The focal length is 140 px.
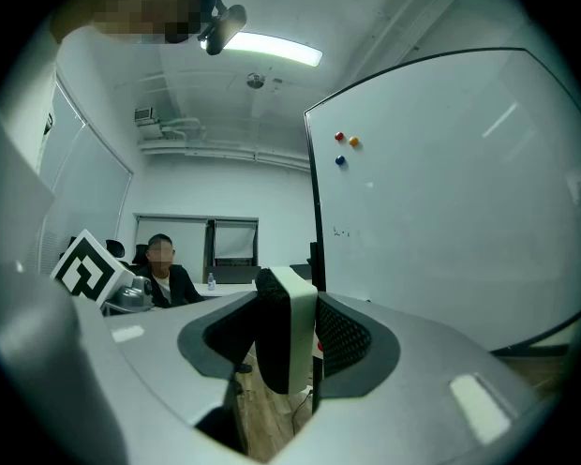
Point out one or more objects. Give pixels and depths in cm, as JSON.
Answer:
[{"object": "eraser", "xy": [287, 338], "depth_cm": 7.9}]

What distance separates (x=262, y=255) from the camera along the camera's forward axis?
87.87 inches

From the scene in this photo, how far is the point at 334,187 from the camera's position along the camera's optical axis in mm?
393

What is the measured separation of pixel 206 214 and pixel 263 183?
43.71 inches

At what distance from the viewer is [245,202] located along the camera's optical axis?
7.476ft

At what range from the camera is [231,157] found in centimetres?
212.7

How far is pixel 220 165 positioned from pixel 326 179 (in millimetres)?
2480

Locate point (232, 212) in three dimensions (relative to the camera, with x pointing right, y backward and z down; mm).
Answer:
(-941, -2199, -327)

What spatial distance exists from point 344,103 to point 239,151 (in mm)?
2202

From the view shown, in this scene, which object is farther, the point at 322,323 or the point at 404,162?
the point at 404,162

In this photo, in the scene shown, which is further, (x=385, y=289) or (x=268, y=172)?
(x=268, y=172)

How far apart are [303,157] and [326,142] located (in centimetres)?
227.4

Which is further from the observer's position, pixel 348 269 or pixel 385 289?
pixel 348 269

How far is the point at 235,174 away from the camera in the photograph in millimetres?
2284

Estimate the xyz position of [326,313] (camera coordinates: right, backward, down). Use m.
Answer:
(0.022, -0.078, 0.049)

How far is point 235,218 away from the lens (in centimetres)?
223.2

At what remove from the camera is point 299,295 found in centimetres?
8.3

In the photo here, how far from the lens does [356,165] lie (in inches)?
13.80
